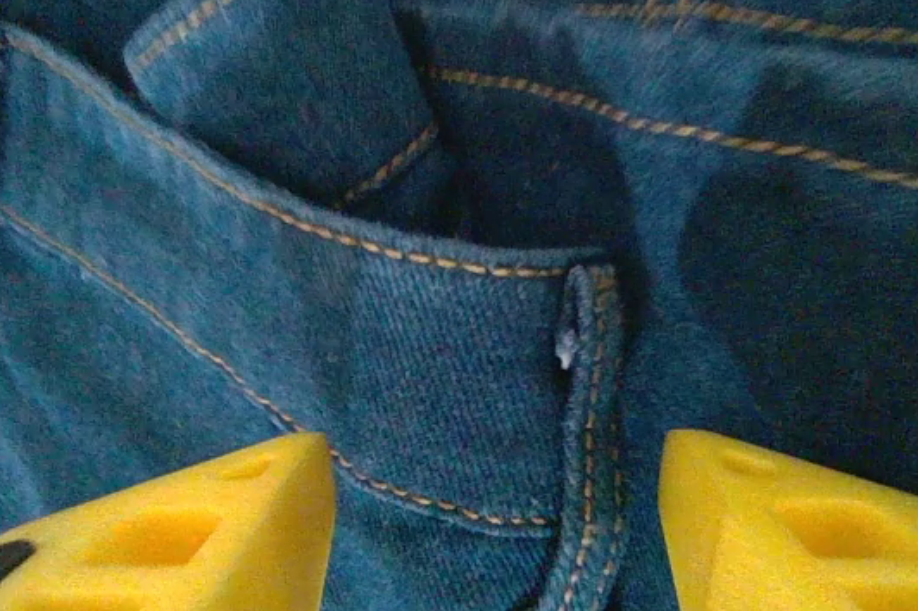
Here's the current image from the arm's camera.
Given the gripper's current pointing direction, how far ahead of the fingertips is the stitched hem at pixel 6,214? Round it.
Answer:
Roughly 0.07 m.
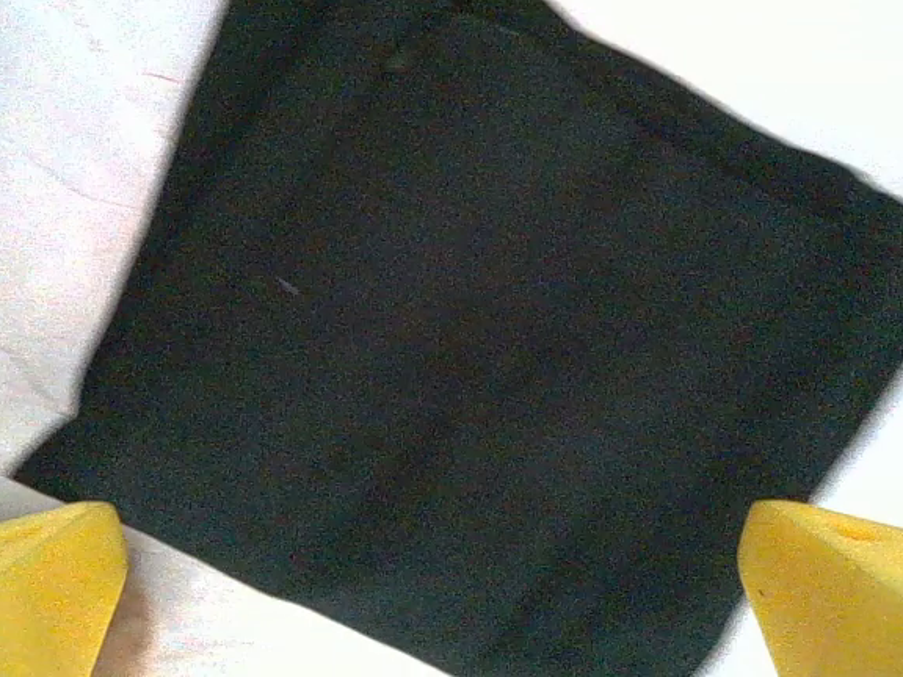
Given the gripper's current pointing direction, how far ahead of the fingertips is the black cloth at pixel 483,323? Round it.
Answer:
Roughly 0.09 m.
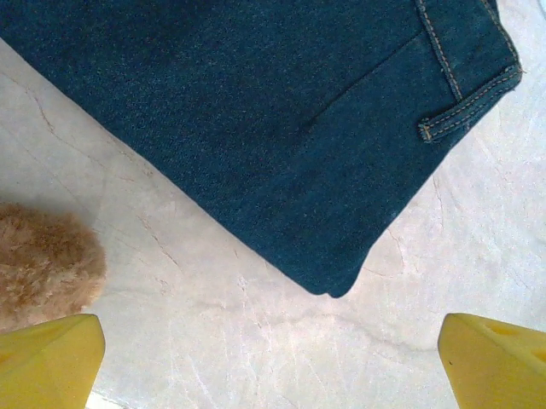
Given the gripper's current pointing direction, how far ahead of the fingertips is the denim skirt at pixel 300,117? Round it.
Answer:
Roughly 0.10 m.
